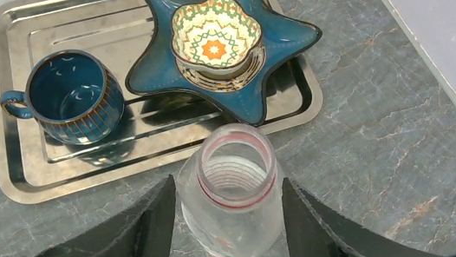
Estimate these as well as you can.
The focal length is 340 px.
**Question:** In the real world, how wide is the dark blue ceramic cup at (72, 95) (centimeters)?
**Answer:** 7.6 centimeters.

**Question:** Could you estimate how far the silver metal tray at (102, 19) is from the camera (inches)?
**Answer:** 16.6 inches.

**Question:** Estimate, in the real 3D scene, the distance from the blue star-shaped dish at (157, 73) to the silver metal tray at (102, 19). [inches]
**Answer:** 4.9 inches.

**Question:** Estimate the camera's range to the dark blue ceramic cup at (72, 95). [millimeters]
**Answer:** 363 millimeters.

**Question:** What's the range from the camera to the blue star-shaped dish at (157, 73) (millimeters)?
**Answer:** 368 millimeters.

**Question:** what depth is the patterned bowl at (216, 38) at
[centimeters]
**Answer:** 38.6 centimeters.

